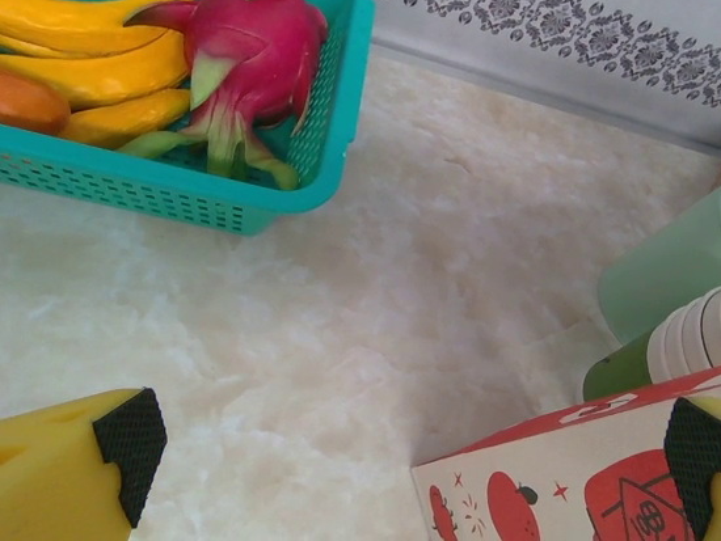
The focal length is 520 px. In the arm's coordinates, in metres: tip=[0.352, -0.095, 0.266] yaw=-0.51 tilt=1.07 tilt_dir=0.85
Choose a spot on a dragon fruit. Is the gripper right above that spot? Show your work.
Dragon fruit: pixel (254, 37)
Spot straight below the gripper: (251, 515)
Offset right in the image ≈ -0.058 m
Offset up in the image ≈ 0.271 m
Image right, in the arm's axes = (cos(yaw), sin(yaw)) = (cos(-0.51), sin(-0.51)) = (0.873, -0.488)
Image up, in the arm's axes = (-sin(yaw), cos(yaw)) = (0.488, 0.873)
Move = offset right × image right + offset up × image up = -0.058 × (0.873, -0.488) + 0.271 × (0.488, 0.873) = (0.082, 0.265) m
Goal = tip + move = (0.352, -0.095) + (0.082, 0.265) = (0.434, 0.170) m
Length of the move = √(0.082² + 0.265²) = 0.277 m
Lined up (within 0.02 m)? 0.277 ≥ 0.02, so no
